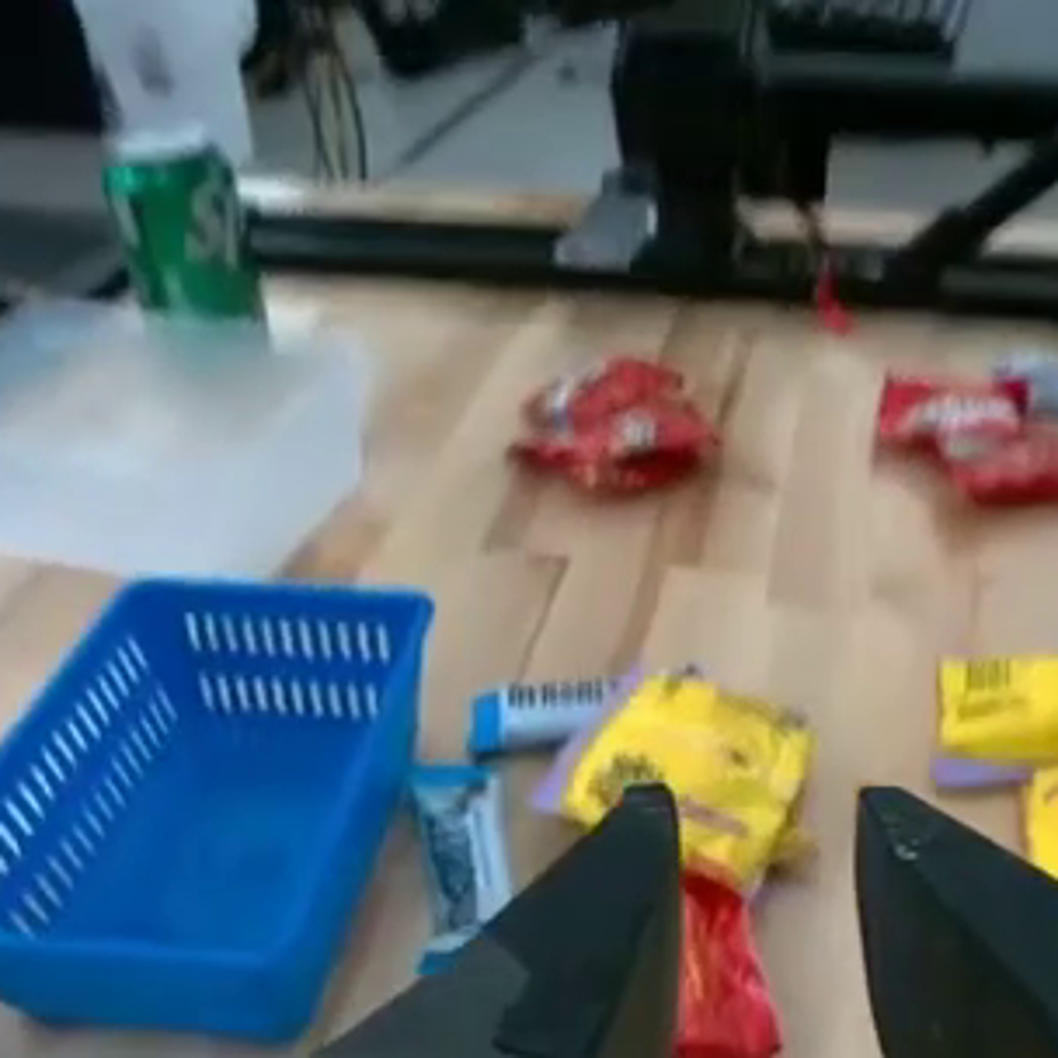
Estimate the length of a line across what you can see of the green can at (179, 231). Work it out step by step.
Actual size ≈ 6.3 cm
Edges: (123, 244), (246, 216)
Size in pixels = √((246 - 123)² + (244 - 216)²) = 126 px
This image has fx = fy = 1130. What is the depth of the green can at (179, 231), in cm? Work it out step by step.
Depth = focal length × actual size / size in pixels = 1130 × 6.3 / 126 = 56.5 cm
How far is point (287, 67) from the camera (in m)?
3.980
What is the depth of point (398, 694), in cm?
36.3
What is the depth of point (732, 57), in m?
0.617
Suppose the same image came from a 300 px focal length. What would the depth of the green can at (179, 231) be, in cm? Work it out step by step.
Depth = focal length × actual size / size in pixels = 300 × 6.3 / 126 = 15.0 cm
